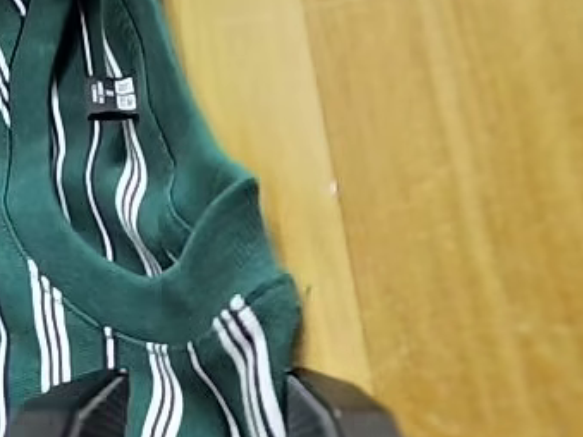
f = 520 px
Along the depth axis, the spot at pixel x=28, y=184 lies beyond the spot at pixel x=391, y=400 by 7.9 centimetres.
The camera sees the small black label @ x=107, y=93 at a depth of 18.2 centimetres.
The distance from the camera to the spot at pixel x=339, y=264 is 11.6 centimetres.
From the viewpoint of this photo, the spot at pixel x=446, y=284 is 9.9 centimetres away.
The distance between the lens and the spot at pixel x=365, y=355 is 10.7 centimetres.
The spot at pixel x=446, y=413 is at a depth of 9.1 centimetres.
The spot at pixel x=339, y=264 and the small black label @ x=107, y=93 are 11.2 centimetres apart.
